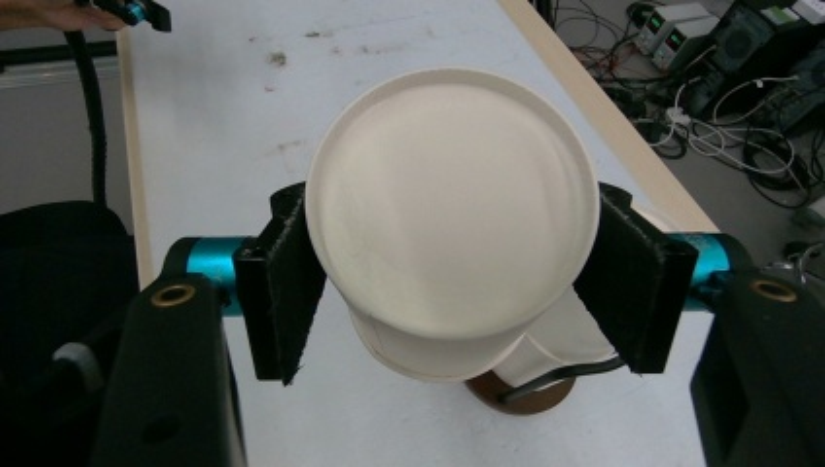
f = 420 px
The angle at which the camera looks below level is 60 degrees.
